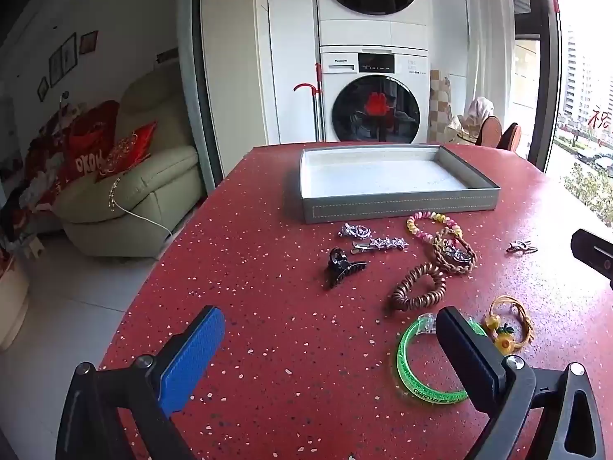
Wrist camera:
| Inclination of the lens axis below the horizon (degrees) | 34 |
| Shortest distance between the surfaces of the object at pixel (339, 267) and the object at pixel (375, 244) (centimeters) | 2.4 |
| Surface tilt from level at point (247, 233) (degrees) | 0 |
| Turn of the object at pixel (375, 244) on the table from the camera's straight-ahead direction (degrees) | 90 |
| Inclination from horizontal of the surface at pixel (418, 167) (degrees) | 0 |
